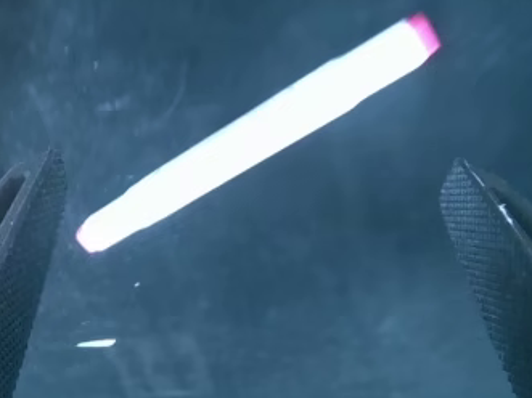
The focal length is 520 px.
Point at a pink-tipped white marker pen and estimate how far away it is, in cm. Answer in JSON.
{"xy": [356, 74], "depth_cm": 17.3}
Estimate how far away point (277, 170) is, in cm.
20.2
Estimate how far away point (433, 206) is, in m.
0.202
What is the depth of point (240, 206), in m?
0.213
